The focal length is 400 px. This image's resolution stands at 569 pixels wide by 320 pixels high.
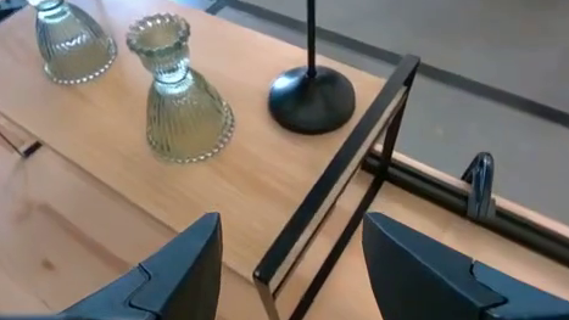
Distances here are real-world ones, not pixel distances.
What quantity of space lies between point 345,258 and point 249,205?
17.0 cm

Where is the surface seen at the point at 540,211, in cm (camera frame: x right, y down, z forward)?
(85.2, 17.1, 135.5)

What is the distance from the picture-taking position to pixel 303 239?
236mm

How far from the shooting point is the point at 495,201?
1.347ft

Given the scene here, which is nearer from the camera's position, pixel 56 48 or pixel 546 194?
pixel 56 48

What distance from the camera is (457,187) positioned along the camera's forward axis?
423 millimetres

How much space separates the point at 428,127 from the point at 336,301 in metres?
1.341

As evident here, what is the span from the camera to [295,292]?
38.1 cm

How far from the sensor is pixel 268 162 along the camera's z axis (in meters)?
0.289

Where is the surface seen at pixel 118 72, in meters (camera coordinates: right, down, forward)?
(-0.151, -0.080, 0.354)

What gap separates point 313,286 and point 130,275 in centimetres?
33.7

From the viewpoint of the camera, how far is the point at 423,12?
6.634 ft

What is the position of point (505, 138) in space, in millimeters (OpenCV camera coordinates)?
(834, -83, 1541)

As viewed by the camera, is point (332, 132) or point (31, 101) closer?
point (332, 132)

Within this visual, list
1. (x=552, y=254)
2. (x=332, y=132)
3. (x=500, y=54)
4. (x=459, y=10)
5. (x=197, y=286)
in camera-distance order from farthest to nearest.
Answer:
(x=459, y=10) > (x=500, y=54) > (x=552, y=254) > (x=332, y=132) > (x=197, y=286)

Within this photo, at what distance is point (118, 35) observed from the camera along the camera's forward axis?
384 millimetres

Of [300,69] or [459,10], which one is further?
[459,10]

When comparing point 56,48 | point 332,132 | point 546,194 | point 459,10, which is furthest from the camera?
point 459,10

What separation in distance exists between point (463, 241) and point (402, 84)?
0.203 meters

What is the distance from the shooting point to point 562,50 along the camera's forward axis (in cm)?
181.3

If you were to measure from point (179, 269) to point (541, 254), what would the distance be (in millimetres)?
426

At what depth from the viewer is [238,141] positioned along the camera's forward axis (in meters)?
0.301

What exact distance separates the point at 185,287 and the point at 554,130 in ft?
5.970
